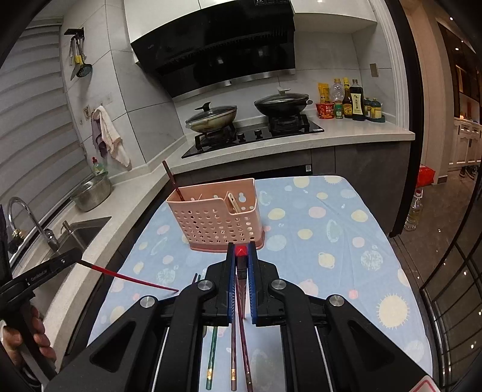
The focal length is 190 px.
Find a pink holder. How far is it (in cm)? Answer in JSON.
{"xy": [208, 221], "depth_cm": 37.6}
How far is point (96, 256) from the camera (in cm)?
40.1
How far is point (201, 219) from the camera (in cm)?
37.7
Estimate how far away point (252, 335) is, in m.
0.247
